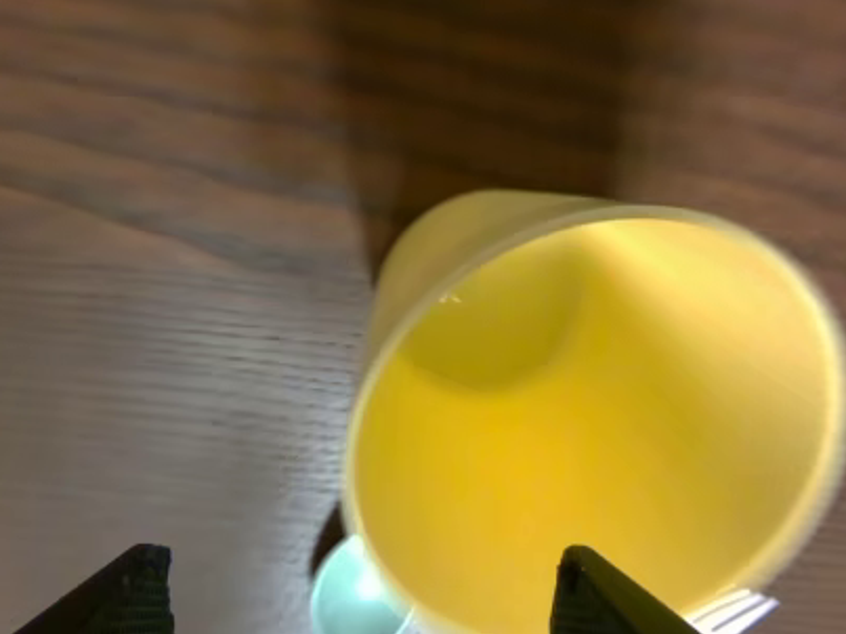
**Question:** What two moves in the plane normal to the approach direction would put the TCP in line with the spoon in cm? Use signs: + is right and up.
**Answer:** 0.3, -9.5

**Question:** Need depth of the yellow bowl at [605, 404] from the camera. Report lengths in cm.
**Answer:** 15.8

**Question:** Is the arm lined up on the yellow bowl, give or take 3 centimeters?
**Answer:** No.

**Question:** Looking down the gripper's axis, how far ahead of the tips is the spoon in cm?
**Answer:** 7.9

